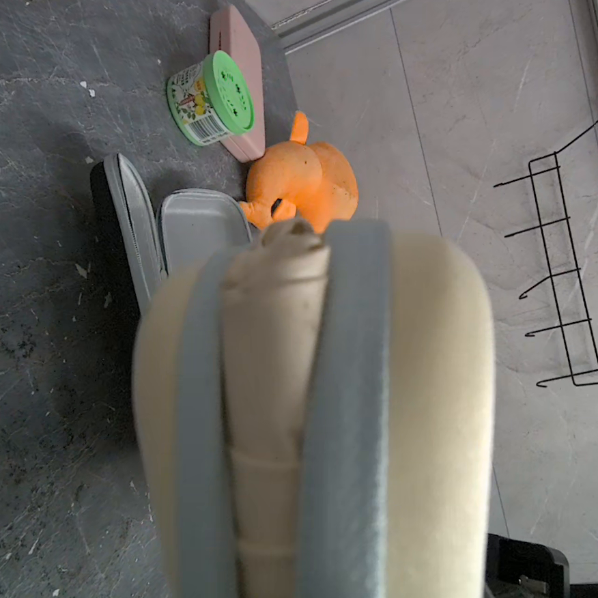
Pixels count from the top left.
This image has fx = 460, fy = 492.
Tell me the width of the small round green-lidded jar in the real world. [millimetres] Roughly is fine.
about 78 millimetres
